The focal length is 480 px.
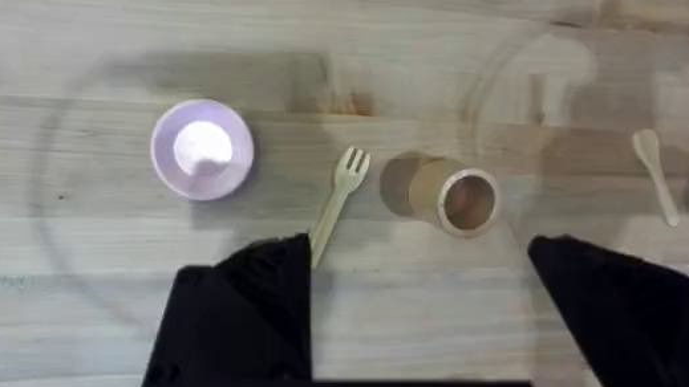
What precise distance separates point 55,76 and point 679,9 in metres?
0.553

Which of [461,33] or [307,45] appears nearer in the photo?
[307,45]

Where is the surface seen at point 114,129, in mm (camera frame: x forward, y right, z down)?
(367, -179, -50)

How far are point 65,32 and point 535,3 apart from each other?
38.9 centimetres

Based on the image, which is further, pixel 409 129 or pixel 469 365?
pixel 469 365

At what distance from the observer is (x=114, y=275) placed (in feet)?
1.254

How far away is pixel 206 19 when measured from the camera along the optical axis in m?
0.374

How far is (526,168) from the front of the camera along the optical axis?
469 mm

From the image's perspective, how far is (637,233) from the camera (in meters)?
0.514

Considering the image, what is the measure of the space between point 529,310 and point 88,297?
412 mm

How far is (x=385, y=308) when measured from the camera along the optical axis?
45.3 cm

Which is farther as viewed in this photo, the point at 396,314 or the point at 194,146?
the point at 396,314

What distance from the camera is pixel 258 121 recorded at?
39.5cm

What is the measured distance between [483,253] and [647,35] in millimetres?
255

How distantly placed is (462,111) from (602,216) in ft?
0.616

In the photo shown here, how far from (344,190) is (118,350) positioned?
236 mm

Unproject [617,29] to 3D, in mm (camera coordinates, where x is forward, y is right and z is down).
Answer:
(470, 251, -151)

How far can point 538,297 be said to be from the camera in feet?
1.625

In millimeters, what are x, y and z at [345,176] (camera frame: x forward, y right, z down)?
(422, 1, -14)

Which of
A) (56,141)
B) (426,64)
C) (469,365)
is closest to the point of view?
(56,141)

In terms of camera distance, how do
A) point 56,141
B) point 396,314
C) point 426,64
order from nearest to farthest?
point 56,141 < point 426,64 < point 396,314

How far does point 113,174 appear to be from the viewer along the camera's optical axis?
1.218ft

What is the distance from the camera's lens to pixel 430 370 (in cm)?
47.6
